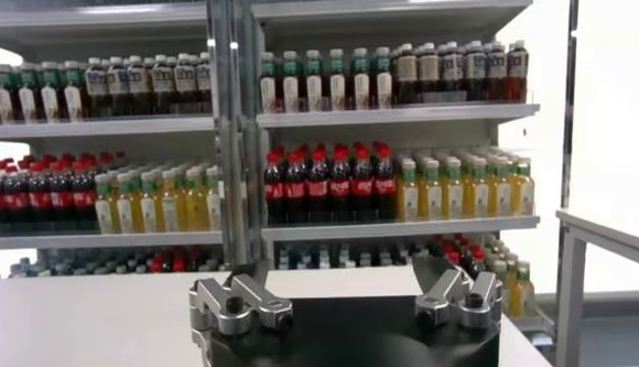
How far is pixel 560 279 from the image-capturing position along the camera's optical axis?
100.8 cm

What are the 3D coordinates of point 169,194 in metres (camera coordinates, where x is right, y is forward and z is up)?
(-0.482, 1.190, -0.036)

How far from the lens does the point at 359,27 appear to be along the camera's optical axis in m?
1.315

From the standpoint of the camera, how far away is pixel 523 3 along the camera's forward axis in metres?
1.116

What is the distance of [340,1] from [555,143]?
1077 millimetres

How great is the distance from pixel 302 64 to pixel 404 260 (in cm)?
73.4

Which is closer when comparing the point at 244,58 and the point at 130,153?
the point at 244,58

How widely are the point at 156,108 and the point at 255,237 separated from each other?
1.745 ft

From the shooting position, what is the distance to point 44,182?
1207 mm

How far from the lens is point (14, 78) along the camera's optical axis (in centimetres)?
121.3

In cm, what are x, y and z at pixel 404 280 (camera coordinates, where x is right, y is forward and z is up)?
(13.6, 57.4, -15.4)

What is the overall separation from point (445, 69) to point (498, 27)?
40.4 centimetres

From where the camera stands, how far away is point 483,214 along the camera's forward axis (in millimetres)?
1141

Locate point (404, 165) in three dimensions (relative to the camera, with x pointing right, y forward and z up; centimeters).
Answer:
(27.0, 114.4, 5.5)

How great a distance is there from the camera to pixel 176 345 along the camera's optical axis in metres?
0.434

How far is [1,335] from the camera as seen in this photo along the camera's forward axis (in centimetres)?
47.9

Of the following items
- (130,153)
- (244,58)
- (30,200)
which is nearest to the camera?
(244,58)

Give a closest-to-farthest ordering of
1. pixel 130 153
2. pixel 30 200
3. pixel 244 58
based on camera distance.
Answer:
pixel 244 58 < pixel 30 200 < pixel 130 153

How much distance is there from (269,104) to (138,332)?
2.725 feet

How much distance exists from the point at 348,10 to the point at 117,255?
1226 mm

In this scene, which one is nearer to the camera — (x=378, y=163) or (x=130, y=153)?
(x=378, y=163)

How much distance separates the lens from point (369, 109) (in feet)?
3.814

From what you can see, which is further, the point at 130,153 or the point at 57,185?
the point at 130,153
